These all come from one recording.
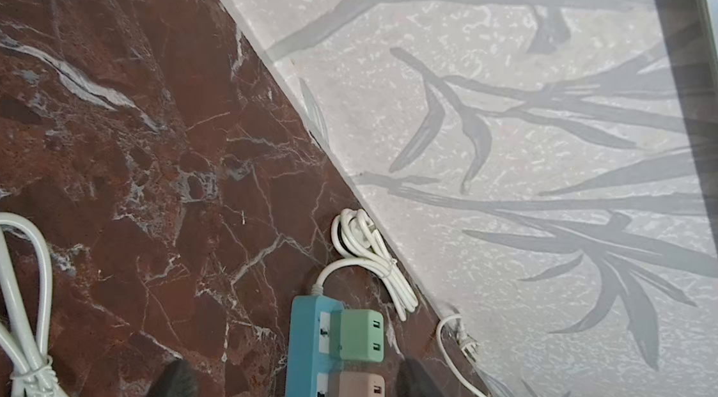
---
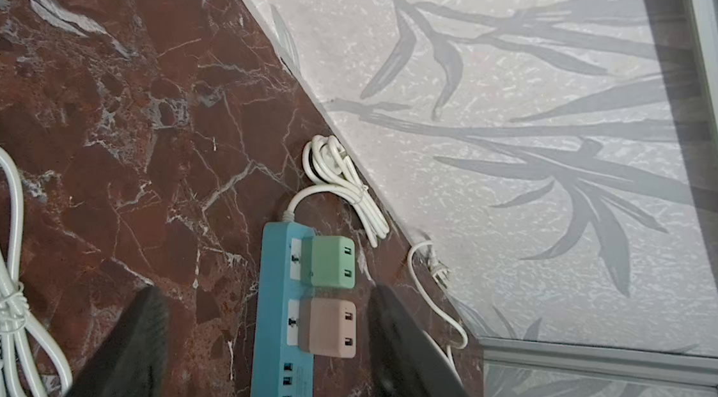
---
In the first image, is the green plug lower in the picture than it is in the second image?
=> yes
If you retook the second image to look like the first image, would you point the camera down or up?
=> up
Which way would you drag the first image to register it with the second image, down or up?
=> up
